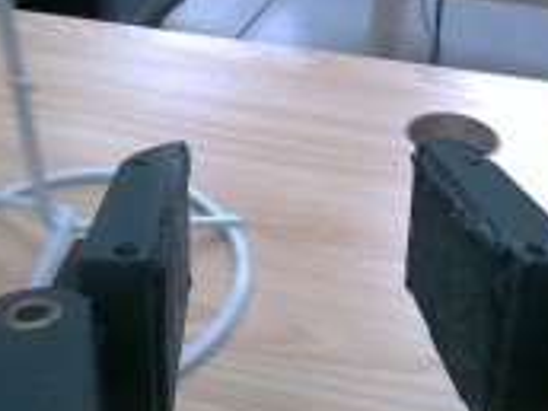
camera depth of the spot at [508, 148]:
37.0 cm
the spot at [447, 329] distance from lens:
9.0 cm
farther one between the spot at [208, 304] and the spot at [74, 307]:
The spot at [208, 304]
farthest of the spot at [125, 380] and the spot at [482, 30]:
The spot at [482, 30]
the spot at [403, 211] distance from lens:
32.4 cm
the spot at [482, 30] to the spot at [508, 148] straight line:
187.5 cm
